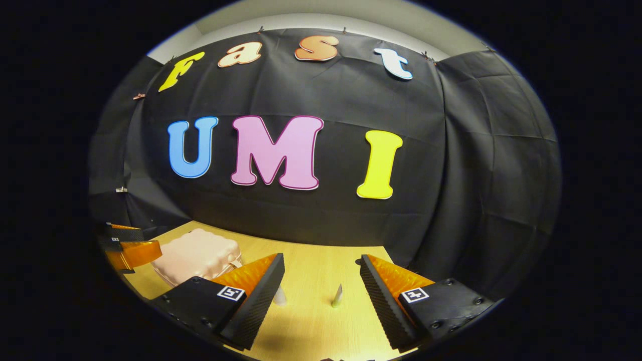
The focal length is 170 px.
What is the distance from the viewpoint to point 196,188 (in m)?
0.588

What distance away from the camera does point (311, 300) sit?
0.360m

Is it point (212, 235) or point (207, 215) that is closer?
point (212, 235)

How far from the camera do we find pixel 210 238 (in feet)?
1.325

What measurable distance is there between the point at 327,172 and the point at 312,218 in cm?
22.4

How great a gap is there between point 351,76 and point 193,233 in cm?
90.4

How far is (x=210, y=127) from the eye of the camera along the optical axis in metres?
0.510

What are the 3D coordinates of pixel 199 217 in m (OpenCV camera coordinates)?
(-0.676, 0.202, 0.687)

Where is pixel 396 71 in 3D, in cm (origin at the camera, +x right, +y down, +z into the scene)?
(35.3, -61.0, 51.7)

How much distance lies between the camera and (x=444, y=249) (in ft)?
1.750

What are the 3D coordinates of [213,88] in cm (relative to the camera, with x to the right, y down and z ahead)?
(-48.2, -48.7, 46.7)

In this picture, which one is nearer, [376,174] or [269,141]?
[269,141]

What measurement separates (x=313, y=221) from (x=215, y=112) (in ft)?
2.220

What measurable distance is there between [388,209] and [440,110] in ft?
2.073

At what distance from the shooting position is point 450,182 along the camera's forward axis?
0.575 meters

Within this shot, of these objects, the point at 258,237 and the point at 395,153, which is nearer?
the point at 395,153

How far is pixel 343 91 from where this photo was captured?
52.8cm

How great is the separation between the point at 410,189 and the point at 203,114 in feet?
3.217

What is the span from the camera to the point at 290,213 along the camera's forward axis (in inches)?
25.20

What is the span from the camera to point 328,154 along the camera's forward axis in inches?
22.72

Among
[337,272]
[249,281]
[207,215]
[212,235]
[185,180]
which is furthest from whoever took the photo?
[207,215]

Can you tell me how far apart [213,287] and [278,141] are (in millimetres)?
557

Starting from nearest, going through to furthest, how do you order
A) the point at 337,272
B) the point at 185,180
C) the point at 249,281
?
the point at 249,281
the point at 337,272
the point at 185,180
